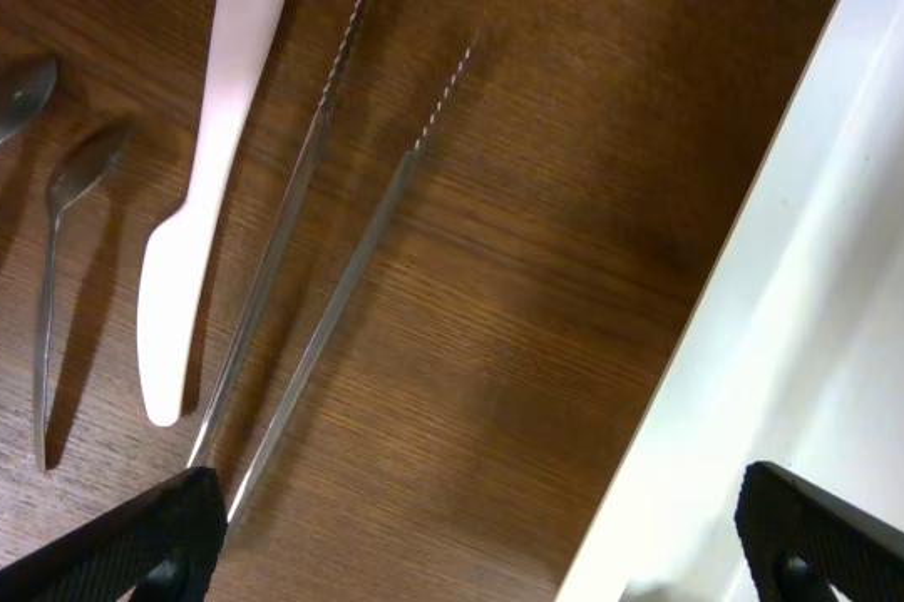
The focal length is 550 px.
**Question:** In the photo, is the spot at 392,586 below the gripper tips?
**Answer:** yes

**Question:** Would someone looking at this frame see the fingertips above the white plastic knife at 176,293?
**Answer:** no

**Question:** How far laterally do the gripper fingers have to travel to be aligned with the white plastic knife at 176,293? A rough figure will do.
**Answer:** 4 inches to the left

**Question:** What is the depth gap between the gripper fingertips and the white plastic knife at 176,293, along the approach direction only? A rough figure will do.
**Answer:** 4 inches

